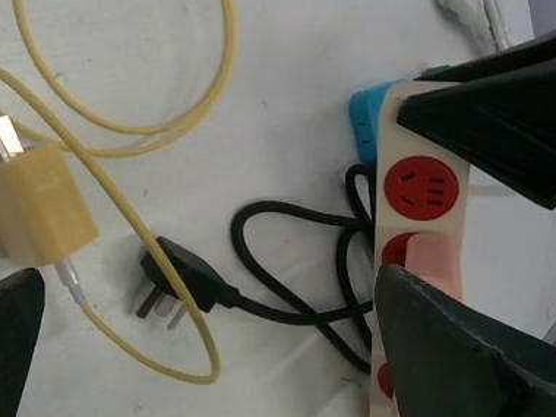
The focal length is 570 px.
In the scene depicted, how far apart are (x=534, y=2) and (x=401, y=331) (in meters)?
0.689

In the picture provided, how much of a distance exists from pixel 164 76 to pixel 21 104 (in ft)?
0.260

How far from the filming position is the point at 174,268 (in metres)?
0.268

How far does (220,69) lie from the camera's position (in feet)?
1.054

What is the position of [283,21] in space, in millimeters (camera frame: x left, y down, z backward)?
(-3, -119, -359)

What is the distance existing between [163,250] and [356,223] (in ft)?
0.547

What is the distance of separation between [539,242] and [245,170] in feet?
1.448

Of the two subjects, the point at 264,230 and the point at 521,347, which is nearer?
the point at 521,347

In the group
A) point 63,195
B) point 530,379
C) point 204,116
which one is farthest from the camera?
point 204,116

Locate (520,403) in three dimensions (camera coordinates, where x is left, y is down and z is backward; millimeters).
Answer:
(-32, 25, -78)

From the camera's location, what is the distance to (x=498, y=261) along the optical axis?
0.571 meters

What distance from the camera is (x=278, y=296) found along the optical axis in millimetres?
343

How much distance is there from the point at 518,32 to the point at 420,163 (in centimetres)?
42.7

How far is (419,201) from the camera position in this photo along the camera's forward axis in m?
0.296

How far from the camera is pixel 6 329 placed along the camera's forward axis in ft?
0.389

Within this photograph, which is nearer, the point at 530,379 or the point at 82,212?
the point at 530,379

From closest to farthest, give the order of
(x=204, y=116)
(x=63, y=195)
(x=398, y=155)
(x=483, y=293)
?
(x=63, y=195), (x=398, y=155), (x=204, y=116), (x=483, y=293)

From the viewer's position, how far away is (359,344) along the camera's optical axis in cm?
40.7

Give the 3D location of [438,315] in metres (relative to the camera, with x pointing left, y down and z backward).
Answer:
(-0.029, 0.019, -0.107)

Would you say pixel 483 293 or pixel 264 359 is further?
pixel 483 293

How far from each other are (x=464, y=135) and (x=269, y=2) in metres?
0.156

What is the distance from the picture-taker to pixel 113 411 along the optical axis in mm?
270

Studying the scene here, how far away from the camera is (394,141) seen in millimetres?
286
